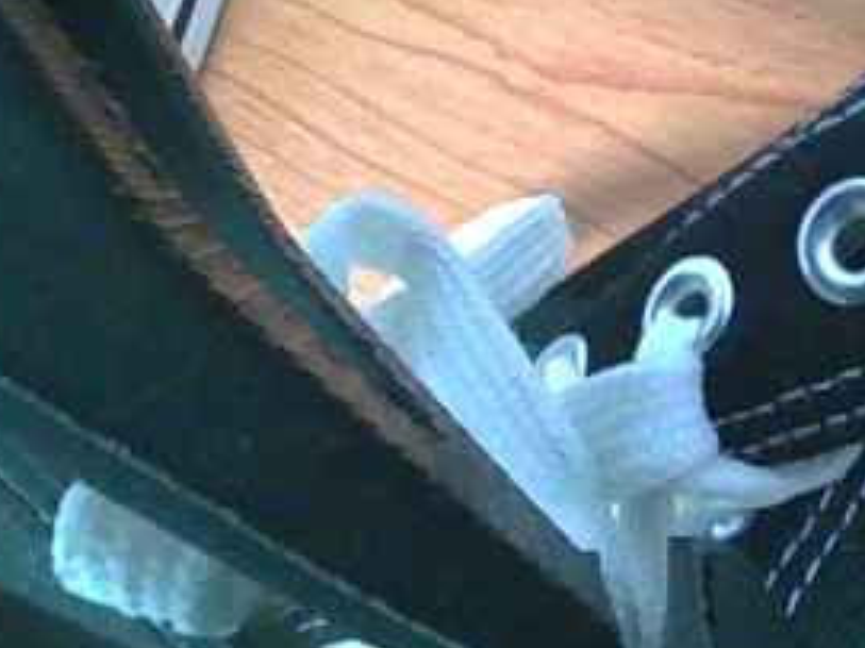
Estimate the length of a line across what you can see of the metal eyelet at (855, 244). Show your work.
True size ≈ 1.0 cm
Opposite edges: (855, 180), (855, 304)
Apparent size = 304 − 180 = 124 px
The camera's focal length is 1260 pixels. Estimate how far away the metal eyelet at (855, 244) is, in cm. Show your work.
Distance from the camera = focal length × true size / apparent size = 1260 × 1.0 / 124 = 10.2 cm
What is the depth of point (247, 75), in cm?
23.4
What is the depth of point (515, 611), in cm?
6.9
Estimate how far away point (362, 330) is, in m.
0.080
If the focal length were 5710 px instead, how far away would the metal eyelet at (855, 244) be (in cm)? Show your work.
Distance from the camera = focal length × true size / apparent size = 5710 × 1.0 / 124 = 46.0 cm
